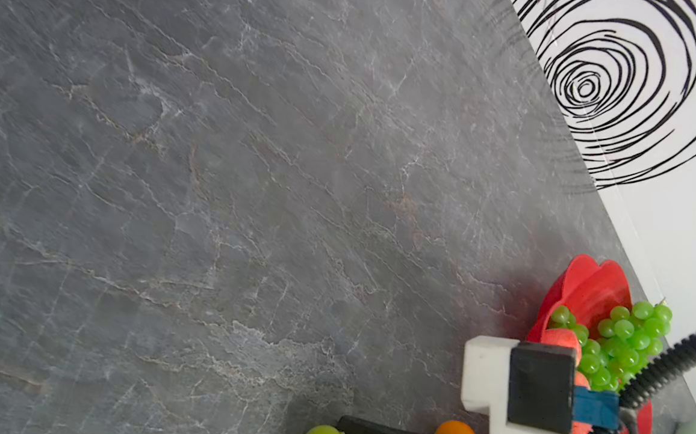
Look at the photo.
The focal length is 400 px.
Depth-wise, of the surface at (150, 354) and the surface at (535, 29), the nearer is the surface at (150, 354).
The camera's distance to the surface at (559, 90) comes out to 21.3 inches.
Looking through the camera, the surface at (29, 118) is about 7.4 inches away.
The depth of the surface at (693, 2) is 16.9 inches.
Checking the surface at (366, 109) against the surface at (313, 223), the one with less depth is the surface at (313, 223).
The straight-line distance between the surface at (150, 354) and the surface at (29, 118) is 4.4 inches.
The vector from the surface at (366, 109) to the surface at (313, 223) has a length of 3.8 inches.
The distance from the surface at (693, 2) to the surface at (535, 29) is 5.9 inches.
